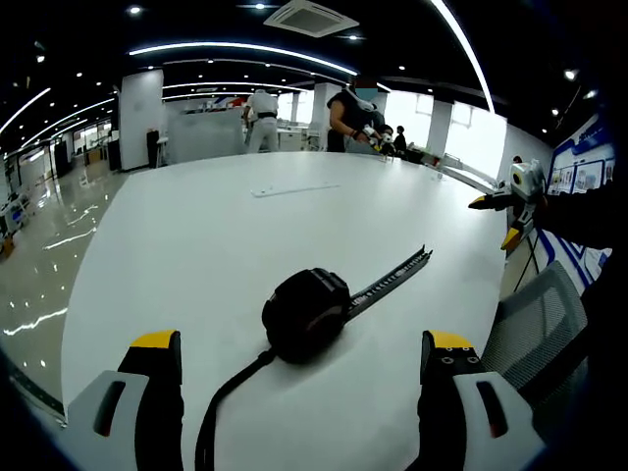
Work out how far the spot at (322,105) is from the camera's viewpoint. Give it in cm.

It's about 542.3 centimetres away.

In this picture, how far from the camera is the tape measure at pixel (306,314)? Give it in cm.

Its depth is about 15.9 centimetres.

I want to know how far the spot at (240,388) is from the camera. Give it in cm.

Close to 15.8 centimetres.

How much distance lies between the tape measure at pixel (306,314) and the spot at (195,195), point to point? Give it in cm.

Roughly 51.5 centimetres.

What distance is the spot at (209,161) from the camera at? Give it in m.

0.891 metres from the camera.

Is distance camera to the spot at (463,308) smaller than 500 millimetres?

Yes.

